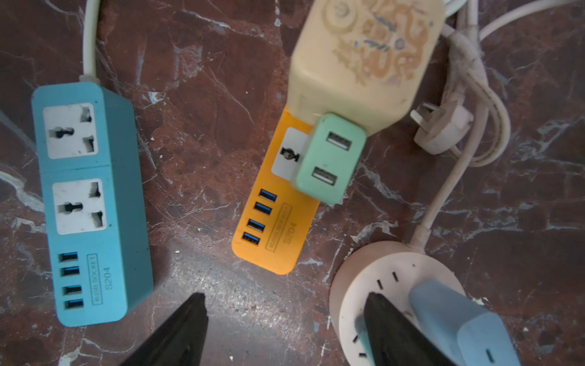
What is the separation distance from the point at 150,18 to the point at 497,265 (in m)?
0.366

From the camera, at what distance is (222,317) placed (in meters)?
0.178

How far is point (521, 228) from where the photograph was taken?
186 millimetres

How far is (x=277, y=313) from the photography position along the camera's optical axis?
180 millimetres

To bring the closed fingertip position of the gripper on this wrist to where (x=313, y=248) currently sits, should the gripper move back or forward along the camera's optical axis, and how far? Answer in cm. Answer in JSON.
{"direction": "forward", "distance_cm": 8.5}

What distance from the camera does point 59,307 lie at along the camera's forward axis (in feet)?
0.473

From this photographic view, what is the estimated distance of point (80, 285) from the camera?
14.6 cm

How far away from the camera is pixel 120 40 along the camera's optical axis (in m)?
0.173

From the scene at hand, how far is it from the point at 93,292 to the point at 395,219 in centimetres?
24.0

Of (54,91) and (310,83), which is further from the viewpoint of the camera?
(54,91)

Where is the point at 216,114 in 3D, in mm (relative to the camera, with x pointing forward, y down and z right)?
(176, -56, -59)

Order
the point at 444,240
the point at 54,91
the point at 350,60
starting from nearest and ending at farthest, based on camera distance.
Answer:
the point at 350,60
the point at 54,91
the point at 444,240

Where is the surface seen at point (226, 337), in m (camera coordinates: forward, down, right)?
(0.178, 0.124, -0.052)

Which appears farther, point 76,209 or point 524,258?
point 524,258

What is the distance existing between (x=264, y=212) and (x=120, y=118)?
130 mm

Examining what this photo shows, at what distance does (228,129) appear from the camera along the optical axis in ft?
0.580

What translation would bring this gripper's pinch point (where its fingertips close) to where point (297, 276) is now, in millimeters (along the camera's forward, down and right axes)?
(85, 24, 10)

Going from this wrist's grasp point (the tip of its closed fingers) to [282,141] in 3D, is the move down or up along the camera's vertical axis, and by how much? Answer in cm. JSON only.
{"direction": "up", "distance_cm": 8.0}

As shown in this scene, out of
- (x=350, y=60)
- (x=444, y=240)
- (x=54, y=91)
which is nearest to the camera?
(x=350, y=60)

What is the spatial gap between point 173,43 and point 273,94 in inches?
3.68

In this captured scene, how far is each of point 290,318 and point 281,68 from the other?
0.203 m

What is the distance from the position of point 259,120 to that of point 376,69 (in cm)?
10.9

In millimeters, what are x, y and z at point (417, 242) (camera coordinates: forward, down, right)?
(165, 44, 106)

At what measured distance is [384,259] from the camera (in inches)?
6.04

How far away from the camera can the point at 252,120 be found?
0.581 feet

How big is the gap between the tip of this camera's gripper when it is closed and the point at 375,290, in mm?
91

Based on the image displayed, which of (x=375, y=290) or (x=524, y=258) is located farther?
(x=524, y=258)
